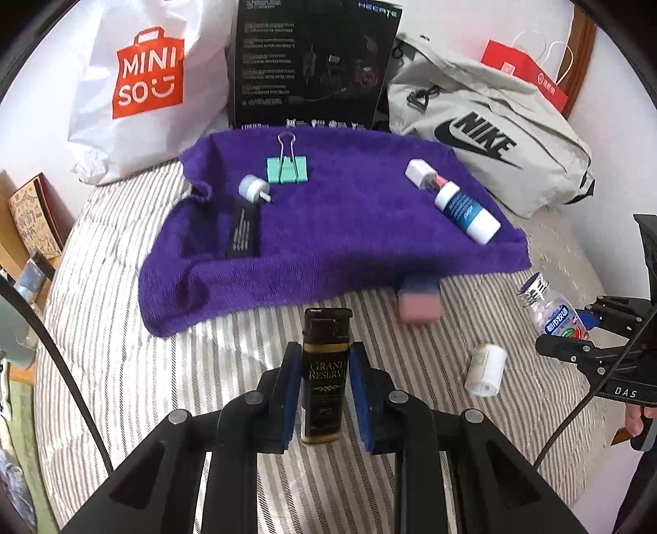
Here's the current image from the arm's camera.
Question: How far into the scene is point column 181, row 384, counting from the camera, in centimeters?
Answer: About 13.7 cm.

Question: How far into the scene is point column 482, row 217, counting from the camera, in centimeters?
Answer: About 21.8 cm.

Question: How far into the scene is point column 194, row 384, counting from the camera, in centimeters?
Answer: About 13.9 cm.

Question: How far into the scene is point column 274, row 140, counting from the camera, in centimeters?
Answer: About 26.1 cm.

Question: How far into the scene is point column 474, row 341, counting from the camera, in centimeters?
Answer: About 18.3 cm.

Question: How far into the scene is point column 128, row 424, counting from the camera, in centimeters?
Answer: About 11.2 cm.

Question: How far away does point column 434, row 92 sit from the point where this was shot, in centimeters?
Answer: Somewhere near 27.1 cm.

